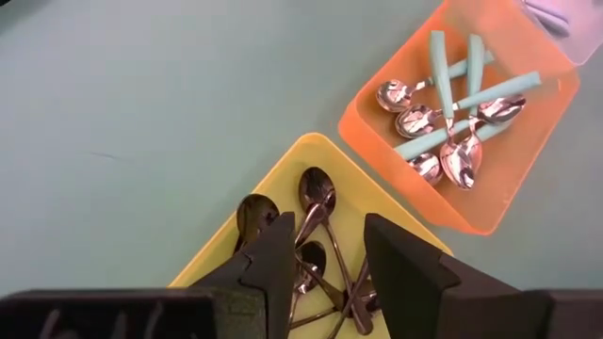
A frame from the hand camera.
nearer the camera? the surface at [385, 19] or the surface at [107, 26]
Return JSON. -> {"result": "surface at [107, 26]"}
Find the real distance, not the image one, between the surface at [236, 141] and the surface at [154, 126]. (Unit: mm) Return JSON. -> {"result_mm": 78}
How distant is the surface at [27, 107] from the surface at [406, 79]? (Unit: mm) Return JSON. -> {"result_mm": 392}
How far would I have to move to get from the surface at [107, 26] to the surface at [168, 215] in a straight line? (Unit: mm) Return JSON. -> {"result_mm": 197}
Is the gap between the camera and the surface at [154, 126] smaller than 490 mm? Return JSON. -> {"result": true}
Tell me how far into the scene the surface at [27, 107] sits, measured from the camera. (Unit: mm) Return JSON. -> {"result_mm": 269}
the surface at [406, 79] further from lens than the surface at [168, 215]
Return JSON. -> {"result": true}
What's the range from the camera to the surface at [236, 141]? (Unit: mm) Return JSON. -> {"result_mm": 312}
